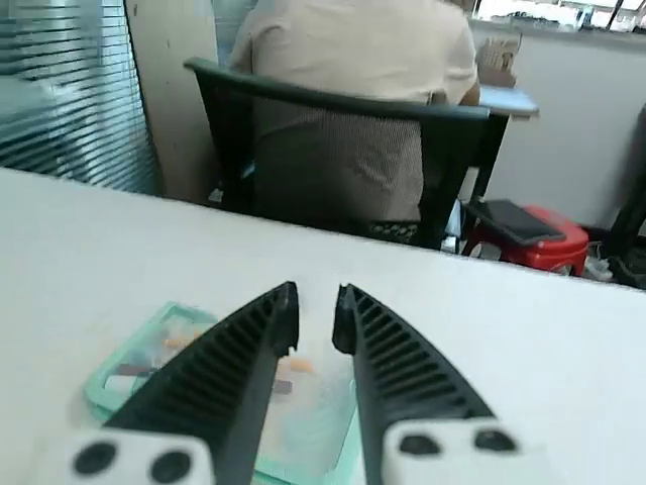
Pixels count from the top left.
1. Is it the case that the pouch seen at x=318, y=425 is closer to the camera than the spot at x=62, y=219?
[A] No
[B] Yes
[B]
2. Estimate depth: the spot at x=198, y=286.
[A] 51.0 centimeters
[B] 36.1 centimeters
[A]
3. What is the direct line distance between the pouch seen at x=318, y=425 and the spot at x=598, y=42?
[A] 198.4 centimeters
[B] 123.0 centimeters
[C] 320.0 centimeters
[A]
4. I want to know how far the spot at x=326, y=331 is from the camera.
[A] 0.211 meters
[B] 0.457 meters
[B]
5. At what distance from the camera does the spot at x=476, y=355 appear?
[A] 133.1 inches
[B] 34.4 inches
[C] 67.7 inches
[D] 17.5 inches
[D]
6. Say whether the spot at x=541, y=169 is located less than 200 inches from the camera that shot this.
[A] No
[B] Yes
[B]
